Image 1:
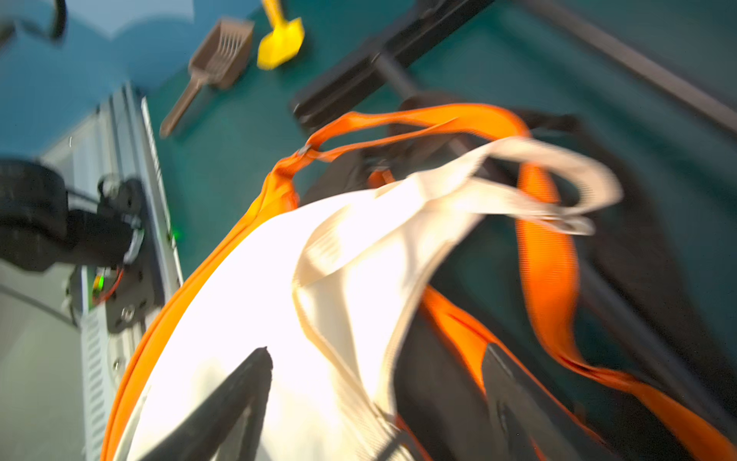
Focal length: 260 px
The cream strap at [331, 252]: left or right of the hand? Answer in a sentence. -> To line up with the cream strap at [331, 252], the gripper must shift left.
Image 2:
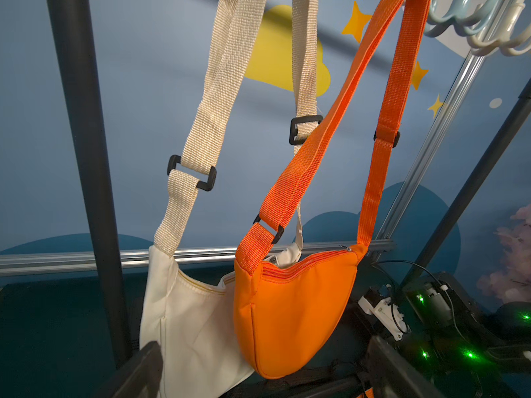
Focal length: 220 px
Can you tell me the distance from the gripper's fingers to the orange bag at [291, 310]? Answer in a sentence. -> Measured at the fingertips, my distance to the orange bag at [291, 310] is 0.126 m.
